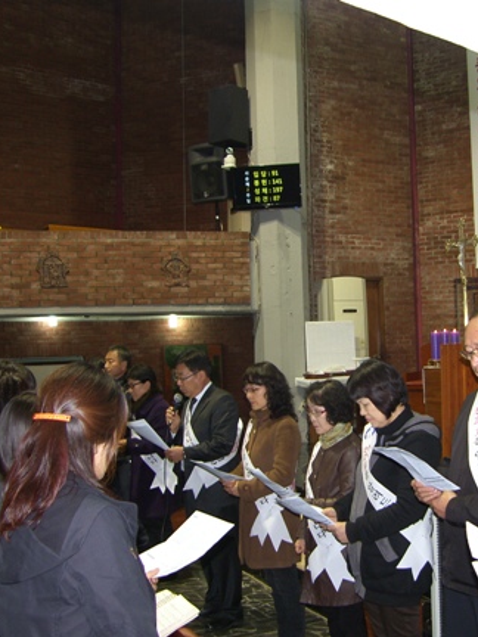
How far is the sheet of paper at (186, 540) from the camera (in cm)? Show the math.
Opposite edges: (148, 576), (221, 519)
Actual size ≈ 24.4 cm
Size in pixels = √((221 − 148)² + (576 − 519)²) = 93 px
Focal length ≈ 760 px
Depth = focal length × actual size / size in pixels = 760 × 24.4 / 93 = 199.4 cm
